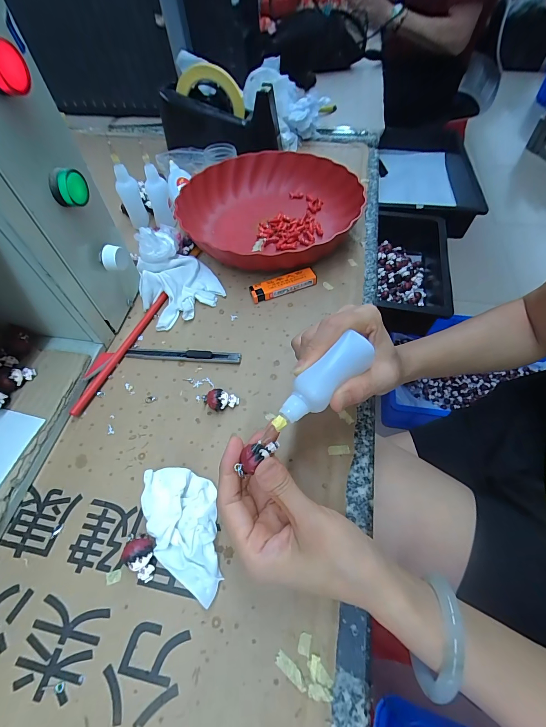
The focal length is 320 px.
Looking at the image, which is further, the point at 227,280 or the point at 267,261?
the point at 227,280

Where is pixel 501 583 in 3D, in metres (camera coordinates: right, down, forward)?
(0.213, 0.205, 0.296)

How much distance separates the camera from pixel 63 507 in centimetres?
26.9

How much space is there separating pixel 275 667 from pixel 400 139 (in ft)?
4.391

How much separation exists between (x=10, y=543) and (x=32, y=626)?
0.212ft

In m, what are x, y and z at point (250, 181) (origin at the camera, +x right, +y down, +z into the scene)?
(-0.035, -0.284, 0.507)

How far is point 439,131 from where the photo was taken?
1238 mm

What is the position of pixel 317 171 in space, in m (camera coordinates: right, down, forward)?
(0.068, -0.293, 0.494)

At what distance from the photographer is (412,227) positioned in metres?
0.765

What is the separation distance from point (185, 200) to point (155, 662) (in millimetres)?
491

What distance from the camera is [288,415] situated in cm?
21.6

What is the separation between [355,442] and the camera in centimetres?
29.5

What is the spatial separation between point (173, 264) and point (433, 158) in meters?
1.104

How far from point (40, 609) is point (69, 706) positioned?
6.2cm

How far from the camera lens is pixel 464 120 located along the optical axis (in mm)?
1312

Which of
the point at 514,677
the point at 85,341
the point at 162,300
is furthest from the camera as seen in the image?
the point at 162,300

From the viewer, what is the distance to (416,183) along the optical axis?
1106 mm

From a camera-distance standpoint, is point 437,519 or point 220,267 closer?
point 437,519

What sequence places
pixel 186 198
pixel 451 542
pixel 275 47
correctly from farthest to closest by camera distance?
pixel 275 47 → pixel 186 198 → pixel 451 542

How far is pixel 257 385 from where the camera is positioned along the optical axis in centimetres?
32.3

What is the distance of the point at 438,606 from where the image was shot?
20.5 centimetres

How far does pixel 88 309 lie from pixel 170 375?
101mm

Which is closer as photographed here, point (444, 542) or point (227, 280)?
point (444, 542)
